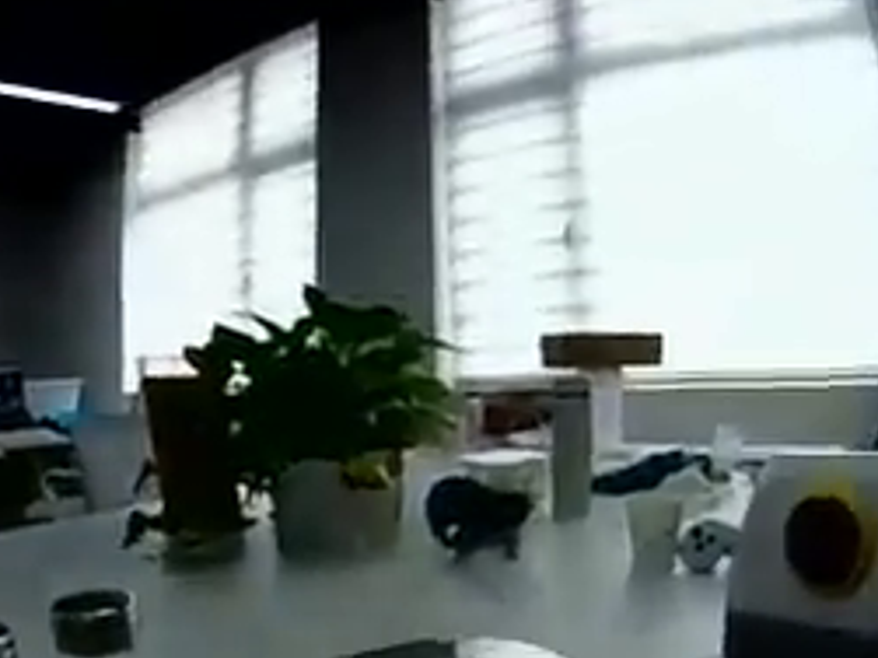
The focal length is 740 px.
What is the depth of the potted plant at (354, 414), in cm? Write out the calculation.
Actual size ≈ 31.4 cm
Edges: (235, 464), (439, 379)
Size in the image = √((439 − 235)² + (464 − 379)²) = 221 px
Depth = focal length × actual size ÷ size in the image = 740 × 31.4 ÷ 221 = 105.1 cm
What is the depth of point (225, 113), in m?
3.539
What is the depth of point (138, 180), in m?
4.026
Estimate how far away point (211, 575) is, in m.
0.872
